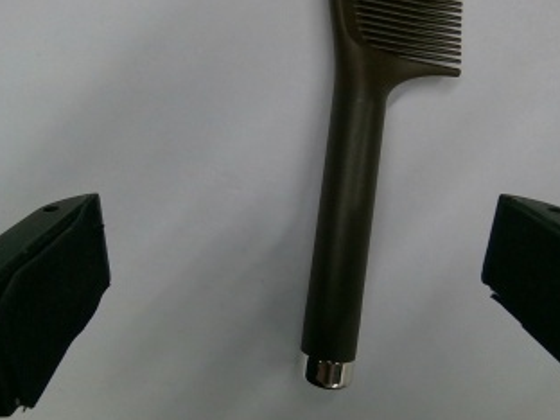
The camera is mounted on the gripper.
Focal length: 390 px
What's the camera depth reading for the spot at pixel [487, 40]? (in centimeters)
=> Around 14.8cm.
What's the camera's distance to the spot at pixel [297, 88]? (in centimeters)
=> Around 14.5cm.
What's the depth to the spot at pixel [300, 83]? (in centimeters)
=> Around 14.5cm.
Measure the spot at pixel [354, 266] to the spot at pixel [397, 219], straight line. (in centimeters)
=> Around 3.0cm.
what is distance between the spot at pixel [297, 88] and the spot at pixel [160, 275]
(in centimeters)
=> Around 8.6cm.
Give the depth of the spot at pixel [397, 219] relative to the camera. (in centimeters)
=> Around 14.9cm.
Give me the range from the camera to the spot at pixel [160, 275]. (in centimeters)
=> Around 14.5cm.
What is the depth value of the spot at pixel [354, 266]? (in centimeters)
=> Around 13.2cm.
